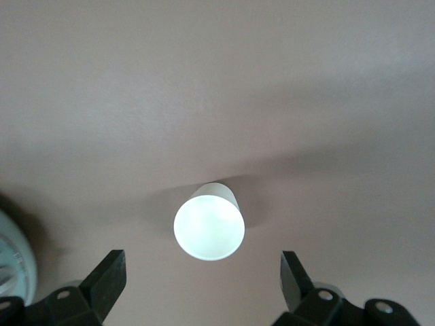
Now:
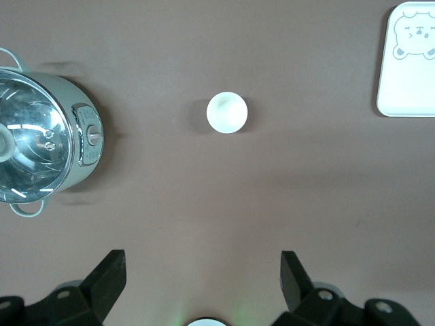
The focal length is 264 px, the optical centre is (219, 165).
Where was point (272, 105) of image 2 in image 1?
[287, 183]
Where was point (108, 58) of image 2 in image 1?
[20, 143]
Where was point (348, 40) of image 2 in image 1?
[404, 62]
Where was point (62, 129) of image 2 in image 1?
out of view
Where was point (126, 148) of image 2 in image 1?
[73, 267]
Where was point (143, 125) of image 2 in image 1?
[92, 234]
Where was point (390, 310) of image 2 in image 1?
on the gripper
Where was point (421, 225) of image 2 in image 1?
out of view
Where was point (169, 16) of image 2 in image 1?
[100, 68]
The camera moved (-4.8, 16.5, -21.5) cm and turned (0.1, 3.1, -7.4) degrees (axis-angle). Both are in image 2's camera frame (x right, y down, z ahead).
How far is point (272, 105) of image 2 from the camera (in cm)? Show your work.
Match in image 1: (287, 183)
Lens distortion: small
Without the rotation = (287, 183) rotated by (-0.1, -3.1, 7.4) degrees = (269, 191)
Shift in y = 191 - 105 = 86 px
Pixels from centre = 191 - 165 = 26 px
Depth = (focal length * move down - pixels from centre * move ahead) / shift = (264 * 16.5 - 26 * (-21.5)) / 86 = (4356 - (-559)) / 86 = 4915 / 86 = 57.2 cm
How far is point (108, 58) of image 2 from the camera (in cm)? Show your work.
Match in image 1: (20, 143)
Lens distortion: small
Without the rotation = (20, 143) rotated by (-0.1, -3.1, 7.4) degrees = (1, 115)
Shift in x = 1 - 108 = -107 px
Pixels from centre = 1 - 219 = -218 px
Depth = (focal length * move right - pixels from centre * move ahead) / shift = (264 * (-4.8) - (-218) * (-21.5)) / (-107) = (-1267.2 - 4687) / (-107) = -5954.2 / (-107) = 55.6 cm
